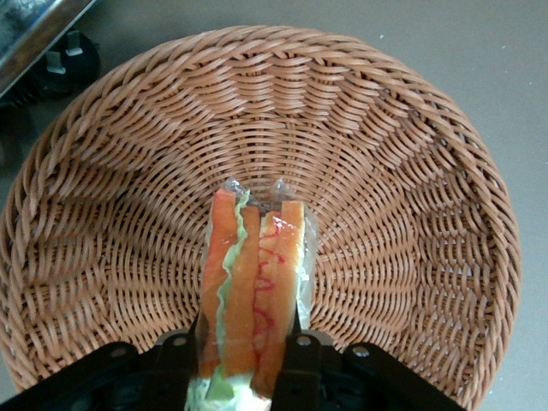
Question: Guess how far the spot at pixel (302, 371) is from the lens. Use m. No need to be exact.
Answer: roughly 0.10 m

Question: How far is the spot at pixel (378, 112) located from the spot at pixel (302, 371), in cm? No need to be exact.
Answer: roughly 15 cm

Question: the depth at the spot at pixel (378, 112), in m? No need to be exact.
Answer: roughly 0.19 m

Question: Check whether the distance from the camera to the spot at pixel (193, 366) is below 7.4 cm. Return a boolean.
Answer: false

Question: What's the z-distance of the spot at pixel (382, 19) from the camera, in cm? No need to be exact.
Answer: roughly 22 cm

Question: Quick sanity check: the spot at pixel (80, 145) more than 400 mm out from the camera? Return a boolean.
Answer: false

